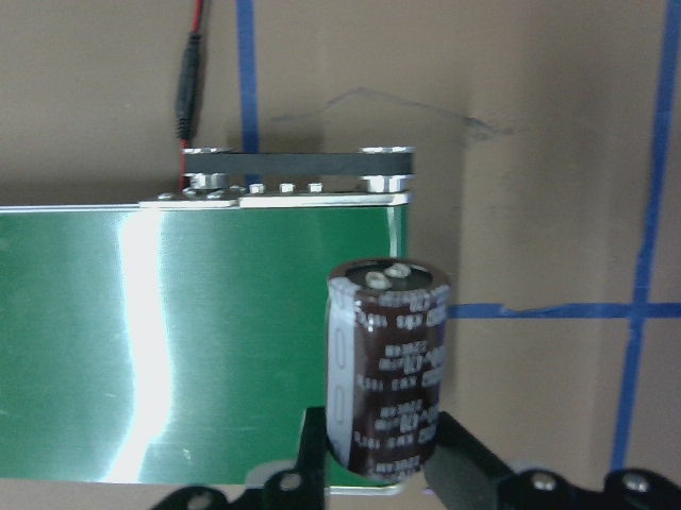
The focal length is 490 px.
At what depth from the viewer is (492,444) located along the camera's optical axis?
32.1 centimetres

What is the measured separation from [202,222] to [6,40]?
0.586 ft

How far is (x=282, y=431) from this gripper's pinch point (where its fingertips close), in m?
0.112

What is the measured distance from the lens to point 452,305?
11.81 inches

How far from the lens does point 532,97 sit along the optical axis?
27.0cm

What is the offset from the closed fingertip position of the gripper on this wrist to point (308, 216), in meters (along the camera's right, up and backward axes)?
(-0.029, 0.077, -0.070)

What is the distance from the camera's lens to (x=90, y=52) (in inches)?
11.16

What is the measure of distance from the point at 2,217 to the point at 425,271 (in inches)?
8.76

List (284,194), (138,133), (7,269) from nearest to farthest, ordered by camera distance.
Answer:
(284,194) → (7,269) → (138,133)

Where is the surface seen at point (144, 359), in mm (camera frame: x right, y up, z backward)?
(-104, -56, -253)

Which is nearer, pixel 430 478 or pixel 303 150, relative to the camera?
pixel 430 478

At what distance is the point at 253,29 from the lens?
27.3 cm

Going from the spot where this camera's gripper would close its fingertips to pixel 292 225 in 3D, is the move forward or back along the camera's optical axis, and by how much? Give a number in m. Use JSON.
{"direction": "forward", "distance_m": 0.072}

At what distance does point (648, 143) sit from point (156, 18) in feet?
0.929

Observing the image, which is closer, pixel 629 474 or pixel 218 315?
pixel 629 474

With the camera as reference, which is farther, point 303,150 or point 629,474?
point 303,150

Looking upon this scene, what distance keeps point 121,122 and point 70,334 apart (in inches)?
4.94

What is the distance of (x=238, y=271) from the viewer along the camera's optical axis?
239 mm

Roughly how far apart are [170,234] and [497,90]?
189mm

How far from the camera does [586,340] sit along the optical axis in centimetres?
30.0

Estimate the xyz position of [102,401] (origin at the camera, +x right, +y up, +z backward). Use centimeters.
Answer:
(-13.0, -7.9, -26.0)

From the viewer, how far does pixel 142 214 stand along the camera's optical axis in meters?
0.236

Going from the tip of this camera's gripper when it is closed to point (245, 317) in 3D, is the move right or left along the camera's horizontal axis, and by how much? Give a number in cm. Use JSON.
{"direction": "left", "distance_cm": 6.1}

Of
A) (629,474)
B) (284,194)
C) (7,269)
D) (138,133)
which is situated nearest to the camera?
(629,474)

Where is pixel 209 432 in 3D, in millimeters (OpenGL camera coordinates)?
(-73, -96, -259)

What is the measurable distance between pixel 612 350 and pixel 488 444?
0.322ft

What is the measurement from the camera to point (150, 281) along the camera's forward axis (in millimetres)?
243
